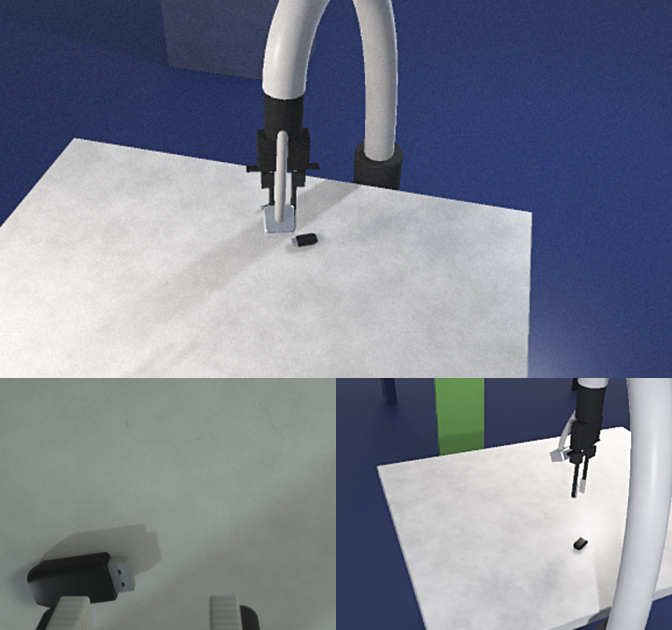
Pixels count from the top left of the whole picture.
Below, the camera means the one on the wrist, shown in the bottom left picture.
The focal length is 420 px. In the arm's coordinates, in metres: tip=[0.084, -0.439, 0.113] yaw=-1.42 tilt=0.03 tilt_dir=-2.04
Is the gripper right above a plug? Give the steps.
Plug: pixel (81, 578)
Where the gripper would land: (171, 452)
Error right in the image ≈ -0.038 m
Error up in the image ≈ -0.050 m
Image right, in the arm's axes = (cos(yaw), sin(yaw)) = (cos(-1.42), sin(-1.42)) = (0.150, -0.989)
Image up, in the arm's axes = (-sin(yaw), cos(yaw)) = (0.989, 0.150)
Move = error right × image right + error up × image up = -0.038 × (0.150, -0.989) + (-0.050) × (0.989, 0.150) = (-0.055, 0.030) m
Goal = tip + move = (0.084, -0.439) + (-0.055, 0.030) = (0.029, -0.409) m
Distance to move = √((-0.055)² + 0.030²) = 0.063 m
Lined up (within 0.02 m)? 0.063 ≥ 0.02, so no
